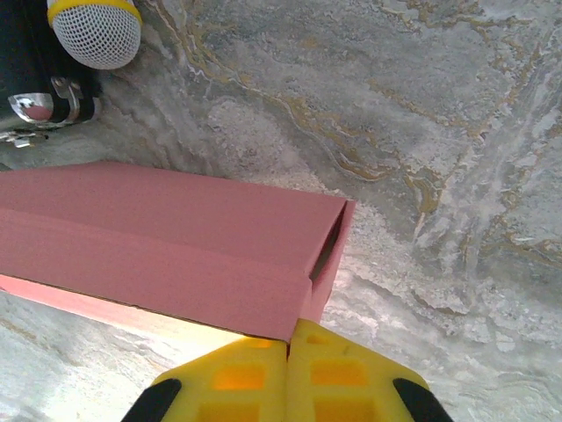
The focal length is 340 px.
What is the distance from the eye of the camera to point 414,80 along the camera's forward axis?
0.209 meters

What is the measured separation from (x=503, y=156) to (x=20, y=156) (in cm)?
36.4

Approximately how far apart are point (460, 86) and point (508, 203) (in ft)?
0.260

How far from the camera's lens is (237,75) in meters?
0.231

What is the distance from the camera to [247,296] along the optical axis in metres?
0.095

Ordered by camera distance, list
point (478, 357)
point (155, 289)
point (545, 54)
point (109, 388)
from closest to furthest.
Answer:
point (155, 289), point (545, 54), point (478, 357), point (109, 388)

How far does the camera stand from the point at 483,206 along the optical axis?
0.218 m

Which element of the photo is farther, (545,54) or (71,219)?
(545,54)

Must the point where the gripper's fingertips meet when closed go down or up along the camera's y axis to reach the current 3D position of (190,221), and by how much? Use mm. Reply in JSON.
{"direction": "up", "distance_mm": 31}

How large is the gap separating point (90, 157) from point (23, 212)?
160 millimetres

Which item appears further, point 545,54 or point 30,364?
point 30,364

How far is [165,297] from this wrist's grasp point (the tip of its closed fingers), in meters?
0.036

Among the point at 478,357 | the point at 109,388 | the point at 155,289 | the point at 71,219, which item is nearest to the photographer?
the point at 155,289

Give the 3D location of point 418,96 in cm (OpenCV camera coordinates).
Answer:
(8.4, -7.1, 21.1)

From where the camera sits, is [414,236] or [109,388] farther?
[109,388]

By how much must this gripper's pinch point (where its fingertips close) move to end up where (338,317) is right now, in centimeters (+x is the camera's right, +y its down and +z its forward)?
(4.2, 4.5, 16.6)

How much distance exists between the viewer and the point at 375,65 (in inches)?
8.32

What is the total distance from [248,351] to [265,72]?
0.639ft

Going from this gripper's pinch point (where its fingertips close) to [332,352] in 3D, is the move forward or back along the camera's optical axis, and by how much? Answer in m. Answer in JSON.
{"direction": "back", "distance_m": 0.020}

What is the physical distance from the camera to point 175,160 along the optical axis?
0.256m

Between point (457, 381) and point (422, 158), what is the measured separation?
0.549 ft

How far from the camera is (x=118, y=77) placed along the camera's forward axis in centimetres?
24.9

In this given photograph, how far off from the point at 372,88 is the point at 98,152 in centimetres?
21.1

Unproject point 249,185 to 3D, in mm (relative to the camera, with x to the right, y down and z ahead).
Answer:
(-22, -17, 233)

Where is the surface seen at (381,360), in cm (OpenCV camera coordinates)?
(2.0, 3.1, 7.0)

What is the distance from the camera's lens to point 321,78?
0.722 feet

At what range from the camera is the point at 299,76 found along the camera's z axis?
22.2 cm
